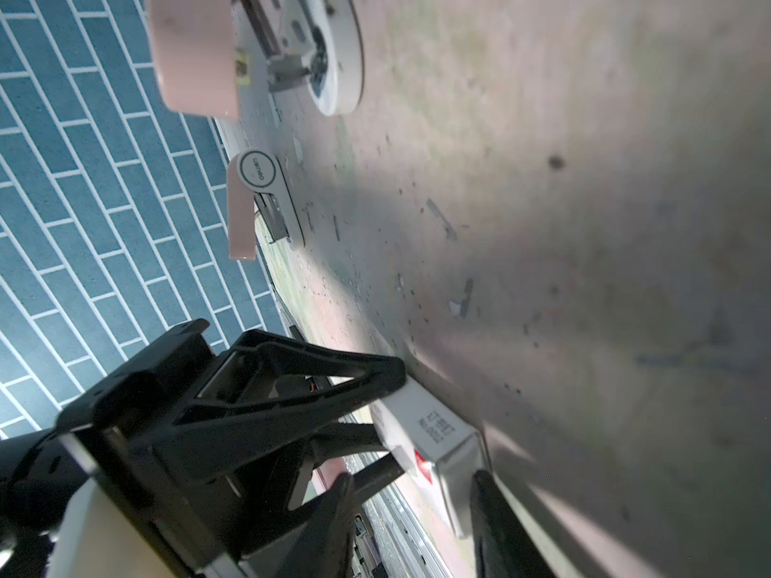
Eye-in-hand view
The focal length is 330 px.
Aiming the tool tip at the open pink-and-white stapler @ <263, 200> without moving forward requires 96 mm left and 45 mm up.
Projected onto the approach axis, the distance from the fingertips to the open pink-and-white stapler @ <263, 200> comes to 167 mm.
